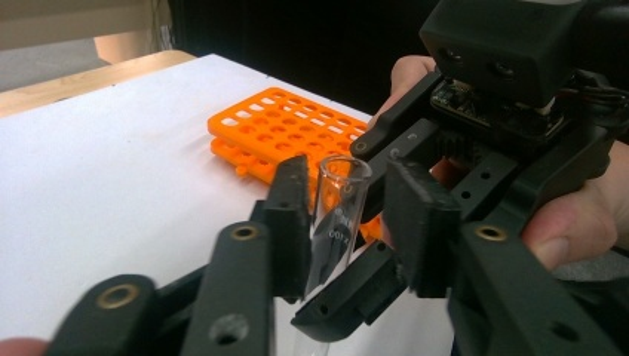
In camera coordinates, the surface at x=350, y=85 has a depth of 1151 millimetres.
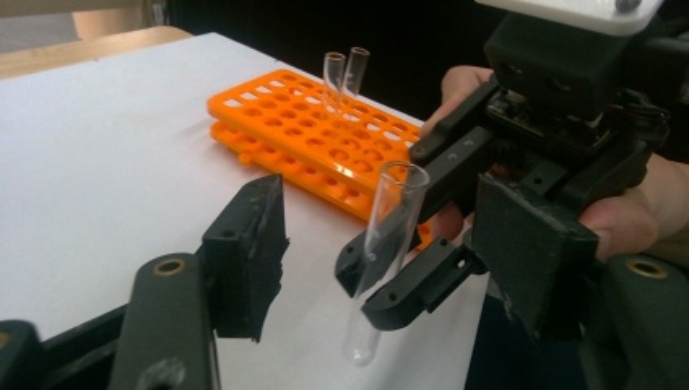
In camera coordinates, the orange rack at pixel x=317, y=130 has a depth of 311 millimetres.
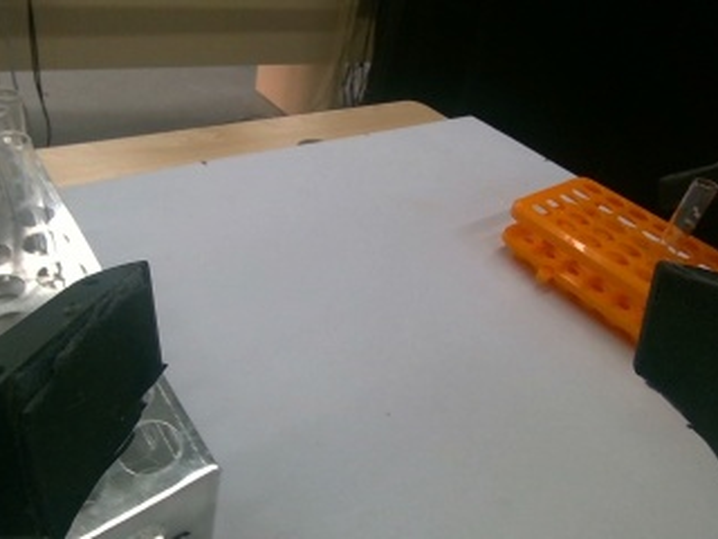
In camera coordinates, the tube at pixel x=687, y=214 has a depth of 336 millimetres.
